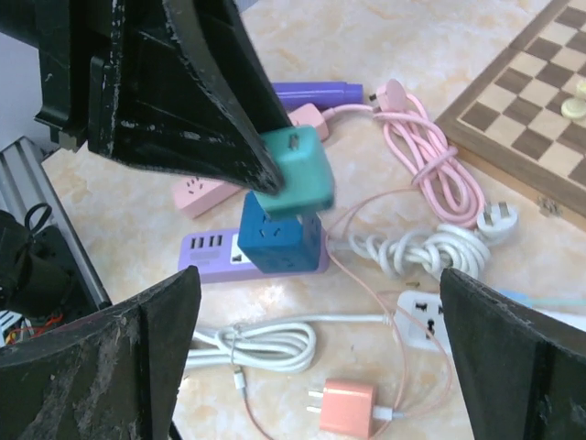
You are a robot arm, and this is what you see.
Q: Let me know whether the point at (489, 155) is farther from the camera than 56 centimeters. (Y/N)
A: N
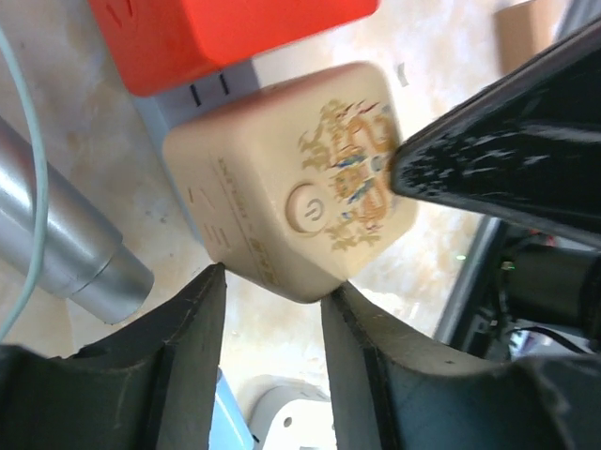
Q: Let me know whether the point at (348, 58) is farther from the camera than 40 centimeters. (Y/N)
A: N
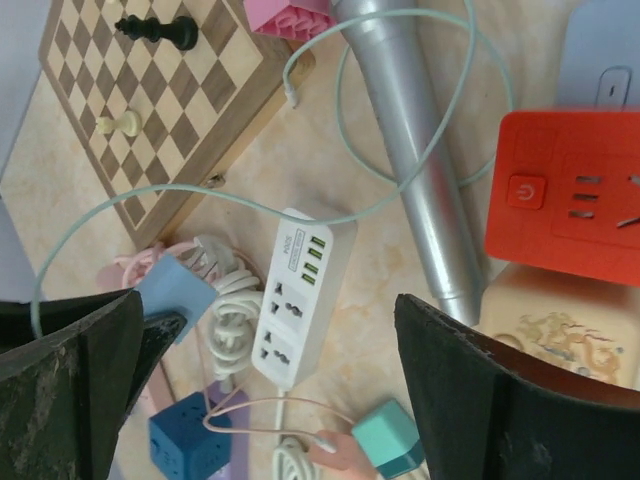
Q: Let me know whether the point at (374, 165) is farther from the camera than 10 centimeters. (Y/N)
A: Y
